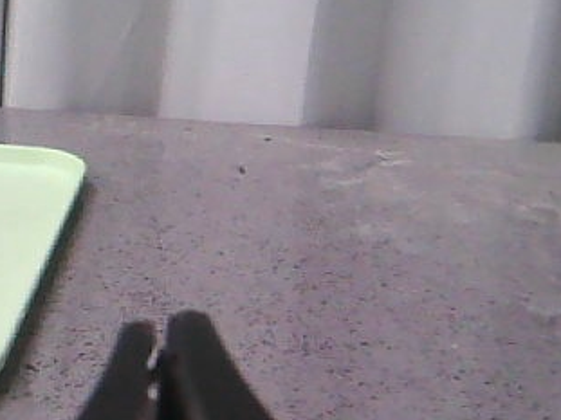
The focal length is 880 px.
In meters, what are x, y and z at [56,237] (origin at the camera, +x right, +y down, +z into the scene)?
(-0.103, 0.013, 0.402)

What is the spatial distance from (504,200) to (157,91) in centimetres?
26.4

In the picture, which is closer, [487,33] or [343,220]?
[343,220]

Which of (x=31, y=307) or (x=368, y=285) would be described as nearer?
(x=31, y=307)

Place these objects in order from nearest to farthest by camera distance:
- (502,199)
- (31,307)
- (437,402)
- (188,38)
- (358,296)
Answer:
(437,402)
(31,307)
(358,296)
(502,199)
(188,38)

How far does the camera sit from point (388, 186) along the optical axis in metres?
0.549

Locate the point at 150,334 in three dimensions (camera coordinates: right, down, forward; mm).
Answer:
(-15, 15, 105)

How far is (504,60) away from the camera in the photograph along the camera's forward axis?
0.658 metres

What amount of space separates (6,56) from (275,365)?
15.98 inches

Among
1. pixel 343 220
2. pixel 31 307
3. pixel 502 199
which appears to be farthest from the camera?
pixel 502 199

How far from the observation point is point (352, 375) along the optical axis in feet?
1.114

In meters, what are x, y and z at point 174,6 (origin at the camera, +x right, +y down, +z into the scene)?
(-0.077, -0.149, 0.634)

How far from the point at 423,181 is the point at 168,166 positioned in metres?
0.158

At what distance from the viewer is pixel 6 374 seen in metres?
0.315

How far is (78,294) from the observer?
37.7cm

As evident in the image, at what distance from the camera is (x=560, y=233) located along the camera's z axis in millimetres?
500

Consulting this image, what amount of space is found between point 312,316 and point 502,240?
145 mm

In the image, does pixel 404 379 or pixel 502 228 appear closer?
pixel 404 379

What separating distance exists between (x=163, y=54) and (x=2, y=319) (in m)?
0.349

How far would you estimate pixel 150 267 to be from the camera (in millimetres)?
410

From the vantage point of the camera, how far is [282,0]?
633 millimetres

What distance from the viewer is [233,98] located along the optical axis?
0.661 metres

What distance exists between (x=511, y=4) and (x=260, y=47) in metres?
0.178
